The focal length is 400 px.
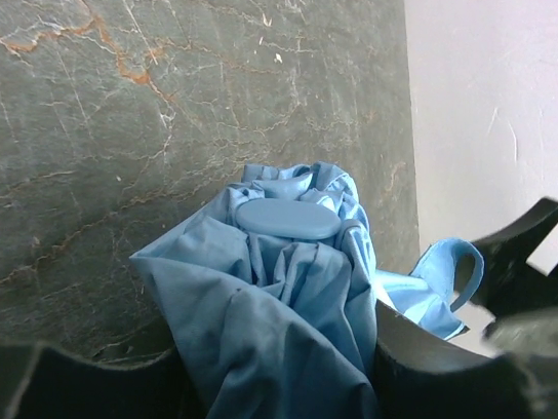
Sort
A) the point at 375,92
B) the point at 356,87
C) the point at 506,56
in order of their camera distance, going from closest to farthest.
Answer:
the point at 356,87, the point at 375,92, the point at 506,56

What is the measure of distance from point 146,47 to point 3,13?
0.057 m

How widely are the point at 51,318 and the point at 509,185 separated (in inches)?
28.65

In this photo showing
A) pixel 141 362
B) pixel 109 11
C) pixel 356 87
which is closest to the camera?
pixel 141 362

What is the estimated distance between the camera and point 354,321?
0.084m

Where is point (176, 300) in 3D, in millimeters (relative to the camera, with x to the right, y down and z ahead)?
(-21, 18, 81)

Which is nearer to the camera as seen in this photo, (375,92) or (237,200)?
(237,200)

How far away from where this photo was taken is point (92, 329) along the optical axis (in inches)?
5.57

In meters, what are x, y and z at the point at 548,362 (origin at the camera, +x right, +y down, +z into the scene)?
(0.023, 0.013, 0.032)

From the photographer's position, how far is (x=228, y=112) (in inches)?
8.83

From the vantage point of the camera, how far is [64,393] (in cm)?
3.8

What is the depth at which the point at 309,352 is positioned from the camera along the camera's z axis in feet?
0.244

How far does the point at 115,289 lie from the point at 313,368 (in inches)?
4.05

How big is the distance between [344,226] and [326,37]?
0.316 metres

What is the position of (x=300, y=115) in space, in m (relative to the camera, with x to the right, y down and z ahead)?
(0.016, -0.071, 0.305)

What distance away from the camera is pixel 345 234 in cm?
9.2

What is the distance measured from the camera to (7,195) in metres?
0.121

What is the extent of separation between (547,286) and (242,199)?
27.5cm

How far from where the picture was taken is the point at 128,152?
0.162 m

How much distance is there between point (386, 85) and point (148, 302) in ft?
1.617

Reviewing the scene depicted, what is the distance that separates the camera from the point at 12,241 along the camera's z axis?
0.121 metres

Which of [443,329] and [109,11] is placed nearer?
[109,11]

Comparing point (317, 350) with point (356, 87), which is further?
point (356, 87)
